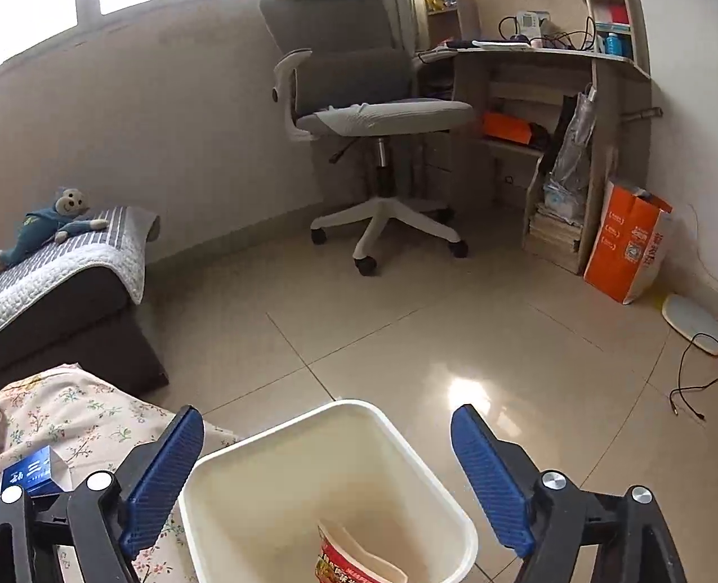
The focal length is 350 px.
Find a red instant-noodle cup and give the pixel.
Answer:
[357, 570]

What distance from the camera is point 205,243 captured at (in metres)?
1.249

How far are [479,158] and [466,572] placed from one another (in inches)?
57.63

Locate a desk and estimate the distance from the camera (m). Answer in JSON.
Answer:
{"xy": [549, 64], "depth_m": 0.938}

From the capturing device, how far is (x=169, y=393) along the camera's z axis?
27.95 inches

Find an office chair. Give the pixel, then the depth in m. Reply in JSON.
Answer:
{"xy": [363, 115], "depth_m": 0.776}

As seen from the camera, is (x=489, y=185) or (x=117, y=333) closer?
(x=117, y=333)

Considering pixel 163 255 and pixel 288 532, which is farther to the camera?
pixel 163 255

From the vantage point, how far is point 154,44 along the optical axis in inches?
32.13

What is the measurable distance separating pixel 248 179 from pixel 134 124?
0.498 meters

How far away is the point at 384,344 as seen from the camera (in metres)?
0.802

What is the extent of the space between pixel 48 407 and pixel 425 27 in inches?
71.68

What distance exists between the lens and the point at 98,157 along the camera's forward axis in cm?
88.2

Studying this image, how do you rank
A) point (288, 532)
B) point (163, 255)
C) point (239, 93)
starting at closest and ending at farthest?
point (288, 532) < point (239, 93) < point (163, 255)

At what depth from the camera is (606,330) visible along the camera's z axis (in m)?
0.752

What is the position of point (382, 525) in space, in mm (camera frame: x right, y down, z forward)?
(38, 315, 394)

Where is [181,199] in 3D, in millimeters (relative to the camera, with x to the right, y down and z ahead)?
(-641, -351, 1129)

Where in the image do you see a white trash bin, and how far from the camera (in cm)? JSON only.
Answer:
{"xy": [217, 548], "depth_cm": 24.1}

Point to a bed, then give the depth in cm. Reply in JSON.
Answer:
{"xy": [53, 283], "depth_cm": 47.3}

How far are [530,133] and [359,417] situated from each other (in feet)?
4.073

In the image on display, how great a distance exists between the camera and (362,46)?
1047 mm

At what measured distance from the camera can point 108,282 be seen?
0.545m
